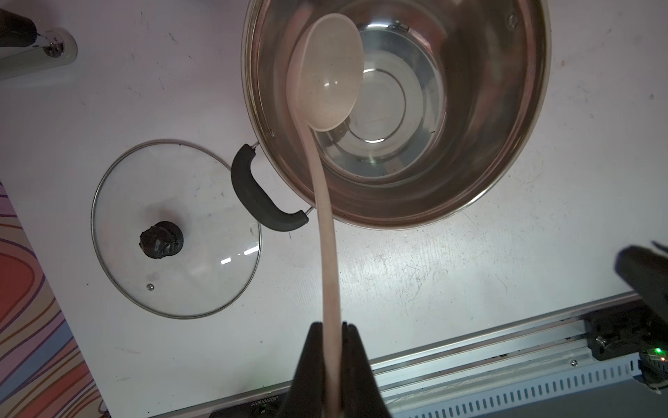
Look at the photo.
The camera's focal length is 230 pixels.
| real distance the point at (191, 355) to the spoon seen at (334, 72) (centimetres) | 44.3 |
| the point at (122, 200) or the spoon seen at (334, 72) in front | spoon seen at (334, 72) |
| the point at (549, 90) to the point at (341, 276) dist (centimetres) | 37.6 |
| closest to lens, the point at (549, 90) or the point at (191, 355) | point at (549, 90) |
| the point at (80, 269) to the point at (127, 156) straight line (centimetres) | 18.4 |
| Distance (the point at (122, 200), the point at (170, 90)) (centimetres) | 16.3 |
